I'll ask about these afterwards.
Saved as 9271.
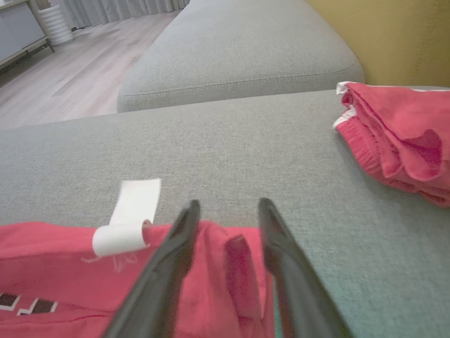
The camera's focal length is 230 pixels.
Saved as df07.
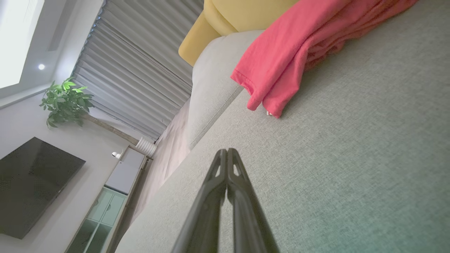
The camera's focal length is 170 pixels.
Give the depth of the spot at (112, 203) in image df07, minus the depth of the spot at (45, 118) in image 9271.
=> 79 cm
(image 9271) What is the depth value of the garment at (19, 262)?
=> about 14 cm
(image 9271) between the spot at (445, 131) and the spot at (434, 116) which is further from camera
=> the spot at (434, 116)
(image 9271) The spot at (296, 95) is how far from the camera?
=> about 34 cm
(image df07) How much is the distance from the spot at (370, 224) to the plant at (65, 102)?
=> about 377 cm
